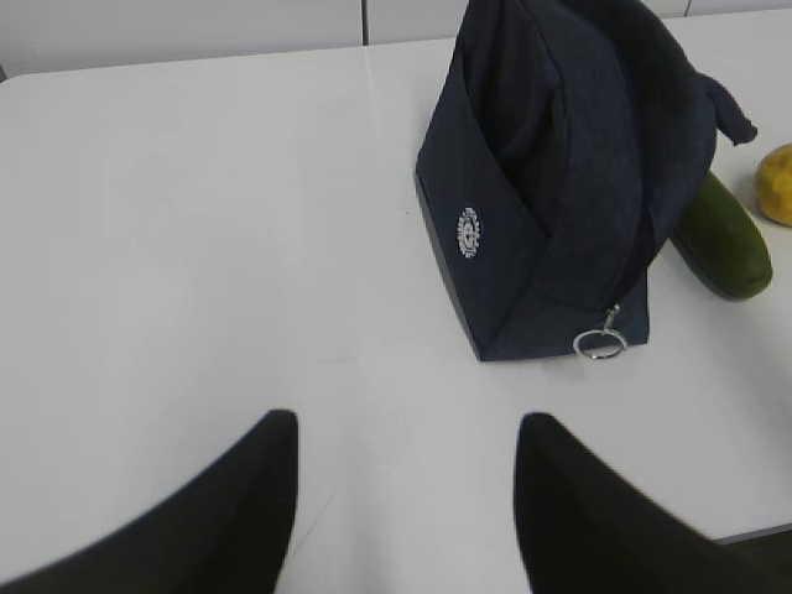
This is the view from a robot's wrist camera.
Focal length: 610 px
Would a 33 cm advance of the TCP along its approach vector fall short of the lunch bag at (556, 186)? (yes/no)
no

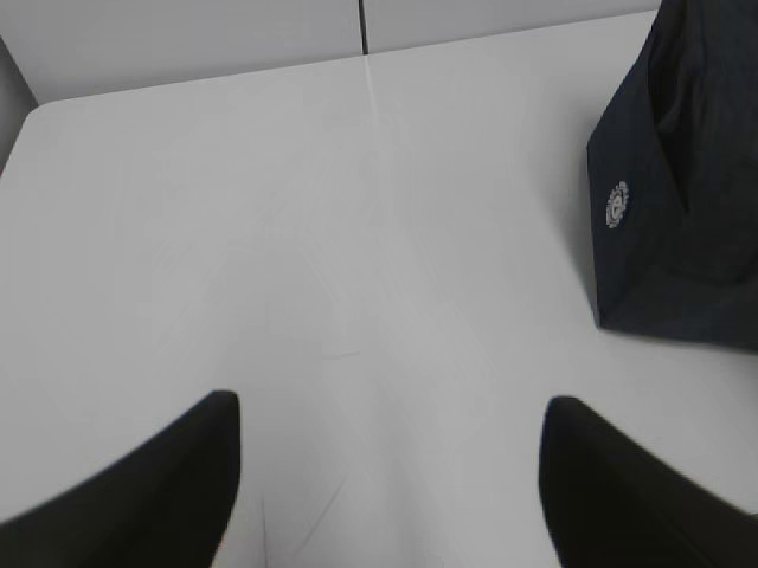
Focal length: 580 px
Would a 10 cm advance of the TCP along its approach vector fall short of the lunch bag at (680, 201)? (yes/no)
yes

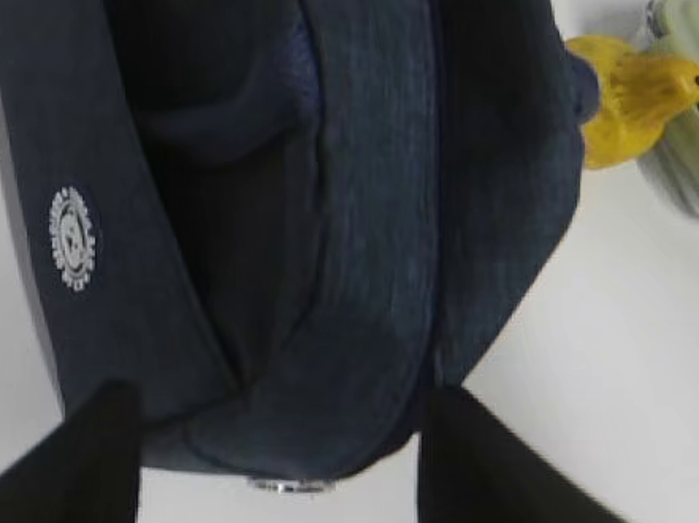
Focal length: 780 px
Would a 6 cm advance of the TCP along its approach vector fall short of the bag at (284, 143)? (yes/no)
yes

